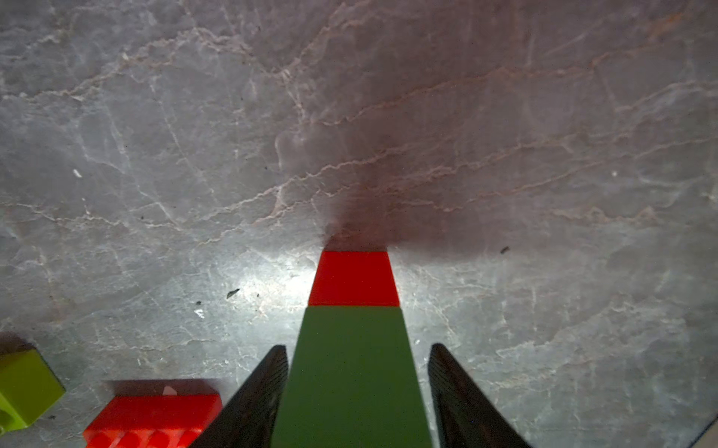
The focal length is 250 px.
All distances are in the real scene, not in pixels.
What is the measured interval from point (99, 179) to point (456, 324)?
7.20 inches

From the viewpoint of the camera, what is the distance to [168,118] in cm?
10.5

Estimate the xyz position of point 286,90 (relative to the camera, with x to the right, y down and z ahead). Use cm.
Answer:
(-2.8, -4.8, 10.1)

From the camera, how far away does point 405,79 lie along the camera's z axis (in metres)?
0.100

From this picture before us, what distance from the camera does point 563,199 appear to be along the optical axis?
113 millimetres

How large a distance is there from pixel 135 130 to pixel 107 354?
0.398 feet

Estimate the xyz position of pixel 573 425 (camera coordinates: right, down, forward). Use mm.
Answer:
(134, 119, 155)

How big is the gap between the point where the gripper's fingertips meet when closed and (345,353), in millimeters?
27

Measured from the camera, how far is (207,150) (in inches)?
4.27

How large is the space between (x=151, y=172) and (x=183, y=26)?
5.7 centimetres

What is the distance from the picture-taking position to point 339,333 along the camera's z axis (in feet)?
0.256

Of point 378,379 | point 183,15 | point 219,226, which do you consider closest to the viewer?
point 378,379

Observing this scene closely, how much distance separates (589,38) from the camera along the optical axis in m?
0.095

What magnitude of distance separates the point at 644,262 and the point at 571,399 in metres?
0.085

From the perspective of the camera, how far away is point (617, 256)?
0.398 ft

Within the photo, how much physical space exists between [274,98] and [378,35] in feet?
0.151

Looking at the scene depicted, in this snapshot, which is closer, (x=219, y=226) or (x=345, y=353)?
(x=345, y=353)

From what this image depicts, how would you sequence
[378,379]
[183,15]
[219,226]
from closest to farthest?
[378,379], [183,15], [219,226]

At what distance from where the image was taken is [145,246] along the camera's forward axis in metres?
0.122

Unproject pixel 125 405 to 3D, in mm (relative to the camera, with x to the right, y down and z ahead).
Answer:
(-133, 101, 146)

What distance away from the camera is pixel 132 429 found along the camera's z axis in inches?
5.28

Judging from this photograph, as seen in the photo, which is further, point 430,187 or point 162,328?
point 162,328

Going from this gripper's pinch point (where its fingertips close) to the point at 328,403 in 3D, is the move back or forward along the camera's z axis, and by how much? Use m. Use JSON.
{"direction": "back", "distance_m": 0.034}

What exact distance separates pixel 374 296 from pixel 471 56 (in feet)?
0.306

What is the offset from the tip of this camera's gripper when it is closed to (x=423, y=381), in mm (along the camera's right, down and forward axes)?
(38, 37, 50)

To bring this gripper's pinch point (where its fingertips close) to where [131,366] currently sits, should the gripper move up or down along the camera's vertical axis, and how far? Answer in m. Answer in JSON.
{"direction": "down", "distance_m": 0.028}
